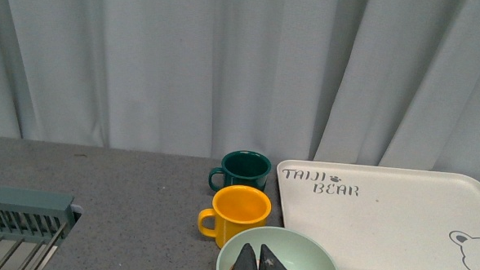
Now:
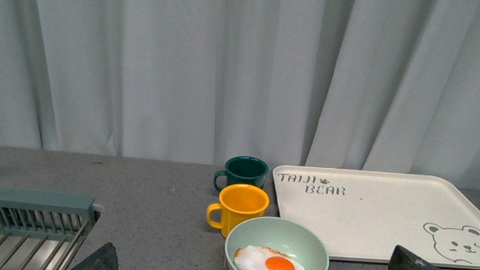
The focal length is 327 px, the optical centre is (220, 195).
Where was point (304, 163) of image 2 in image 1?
[312, 157]
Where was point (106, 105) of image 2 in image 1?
[89, 90]
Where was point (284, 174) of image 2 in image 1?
[290, 170]
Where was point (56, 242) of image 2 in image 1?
[33, 244]
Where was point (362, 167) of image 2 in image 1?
[378, 162]
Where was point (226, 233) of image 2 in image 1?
[220, 244]
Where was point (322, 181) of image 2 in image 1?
[332, 179]
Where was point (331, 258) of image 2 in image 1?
out of view
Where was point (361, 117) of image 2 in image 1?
[380, 106]
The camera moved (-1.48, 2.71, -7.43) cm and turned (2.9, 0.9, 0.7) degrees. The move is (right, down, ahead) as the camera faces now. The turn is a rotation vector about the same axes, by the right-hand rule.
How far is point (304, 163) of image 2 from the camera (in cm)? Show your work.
In image 1: (312, 157)
Lens distortion: small
Without the rotation = (312, 157) rotated by (-2.9, -0.9, -0.7) degrees = (306, 173)
Parallax in y = 173 - 163 = 10 px
Pixels from centre = 173 - 195 = -22 px
Depth = (focal length * move down - pixels from centre * move ahead) / parallax = (327 * 2.71 - (-22) * (-7.43)) / 10 = (886.17 - 163.46) / 10 = 722.71 / 10 = 72.3 cm
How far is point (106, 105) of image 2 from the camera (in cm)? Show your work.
In image 1: (89, 90)
Lens distortion: small
Without the rotation = (89, 90) rotated by (-2.9, -0.9, -0.7) degrees = (84, 109)
Parallax in x = 84 - 106 = -22 px
Pixels from centre = 84 - 220 = -136 px
Depth = (focal length * move right - pixels from centre * move ahead) / parallax = (327 * (-1.48) - (-136) * (-7.43)) / (-22) = (-483.96 - 1010.48) / (-22) = -1494.44 / (-22) = 67.9 cm
